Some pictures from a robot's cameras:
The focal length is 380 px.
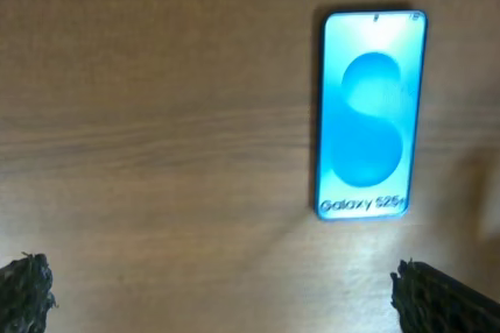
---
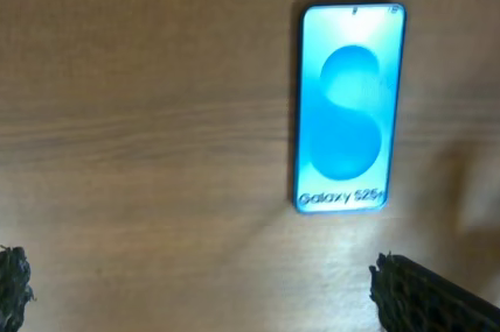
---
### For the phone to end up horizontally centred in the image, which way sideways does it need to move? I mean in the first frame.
left

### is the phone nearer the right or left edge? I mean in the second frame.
right

